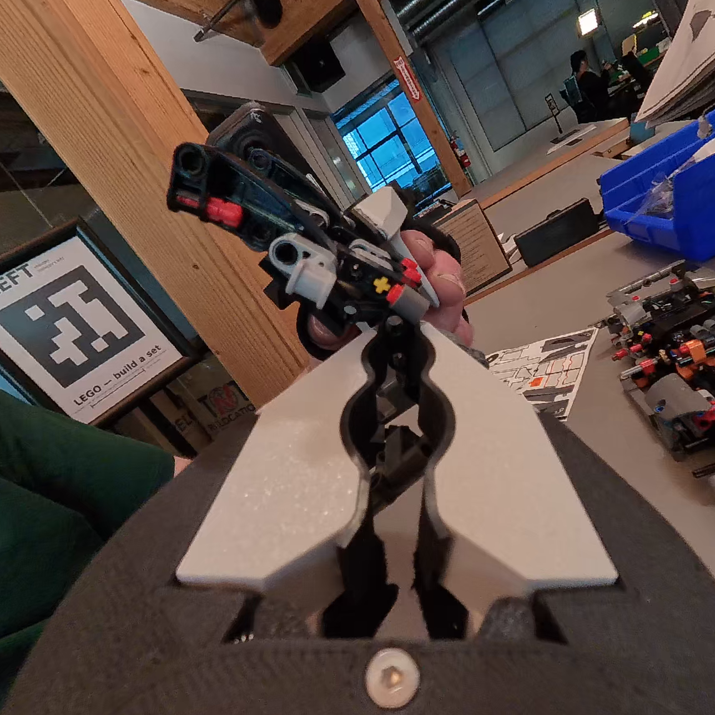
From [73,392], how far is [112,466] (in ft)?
1.525

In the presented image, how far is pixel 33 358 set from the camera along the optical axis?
790mm

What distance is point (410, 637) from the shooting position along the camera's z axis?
10.73 inches

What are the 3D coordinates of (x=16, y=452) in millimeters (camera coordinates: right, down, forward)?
(-265, 77, 379)

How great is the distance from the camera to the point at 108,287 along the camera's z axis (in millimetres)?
836

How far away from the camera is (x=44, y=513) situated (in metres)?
0.359

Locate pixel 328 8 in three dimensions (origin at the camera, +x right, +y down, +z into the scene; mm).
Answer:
(-251, -3566, 4736)

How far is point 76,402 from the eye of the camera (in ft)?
2.654

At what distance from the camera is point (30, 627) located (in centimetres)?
31.5

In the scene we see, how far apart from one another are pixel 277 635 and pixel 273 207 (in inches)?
3.60

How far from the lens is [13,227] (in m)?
2.187

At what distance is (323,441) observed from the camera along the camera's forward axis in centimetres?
8.8

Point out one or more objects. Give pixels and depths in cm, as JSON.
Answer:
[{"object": "sticker sheet", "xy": [540, 369], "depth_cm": 45.7}]
